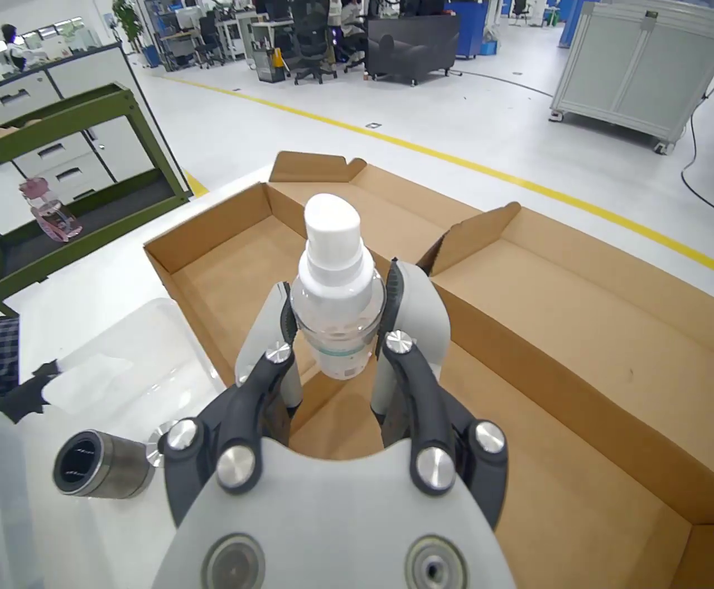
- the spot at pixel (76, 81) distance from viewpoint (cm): 112.0
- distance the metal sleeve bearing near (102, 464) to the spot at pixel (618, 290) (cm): 57.1
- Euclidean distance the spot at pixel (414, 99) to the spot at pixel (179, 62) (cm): 469.7
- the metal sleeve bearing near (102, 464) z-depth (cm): 20.0
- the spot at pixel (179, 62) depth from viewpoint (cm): 443.3
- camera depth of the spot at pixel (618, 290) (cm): 30.9
